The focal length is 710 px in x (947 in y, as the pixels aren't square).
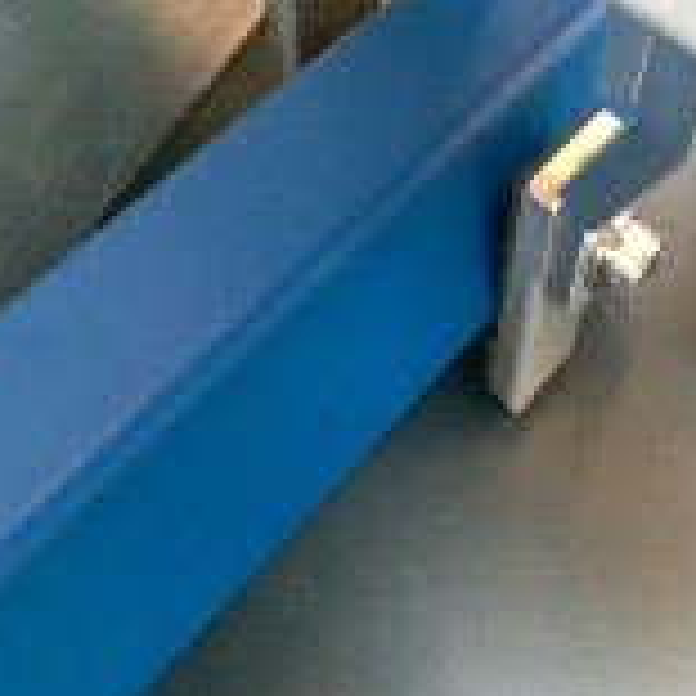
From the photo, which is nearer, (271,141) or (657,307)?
(271,141)

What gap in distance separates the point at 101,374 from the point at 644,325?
4.32 inches

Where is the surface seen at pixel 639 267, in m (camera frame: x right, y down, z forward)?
(0.049, -0.010, 0.117)

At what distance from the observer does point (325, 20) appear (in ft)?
0.513

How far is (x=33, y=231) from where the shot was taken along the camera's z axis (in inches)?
5.67

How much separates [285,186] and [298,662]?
2.40 inches

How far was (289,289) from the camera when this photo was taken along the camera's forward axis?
0.109 metres

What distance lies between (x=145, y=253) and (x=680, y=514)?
0.103m

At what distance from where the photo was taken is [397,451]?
13.8 centimetres

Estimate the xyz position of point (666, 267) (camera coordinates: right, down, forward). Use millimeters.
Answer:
(72, -14, 156)

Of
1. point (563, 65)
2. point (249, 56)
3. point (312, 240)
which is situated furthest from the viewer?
point (249, 56)

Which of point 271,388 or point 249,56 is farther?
point 249,56

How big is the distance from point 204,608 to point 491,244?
0.075 meters

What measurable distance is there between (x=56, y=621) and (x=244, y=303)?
44 millimetres

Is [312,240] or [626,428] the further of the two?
[626,428]

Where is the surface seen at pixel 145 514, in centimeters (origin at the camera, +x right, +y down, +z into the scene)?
(-3.0, 1.8, 10.4)

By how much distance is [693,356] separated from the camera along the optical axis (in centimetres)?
14.5

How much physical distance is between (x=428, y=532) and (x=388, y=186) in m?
0.048

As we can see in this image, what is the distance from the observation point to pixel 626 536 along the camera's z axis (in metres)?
0.128

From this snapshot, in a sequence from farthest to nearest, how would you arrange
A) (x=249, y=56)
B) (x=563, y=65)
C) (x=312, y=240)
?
(x=249, y=56) > (x=563, y=65) > (x=312, y=240)

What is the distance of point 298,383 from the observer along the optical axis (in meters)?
0.117

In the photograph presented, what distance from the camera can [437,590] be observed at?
0.125 metres

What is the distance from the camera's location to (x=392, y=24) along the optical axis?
0.136 metres
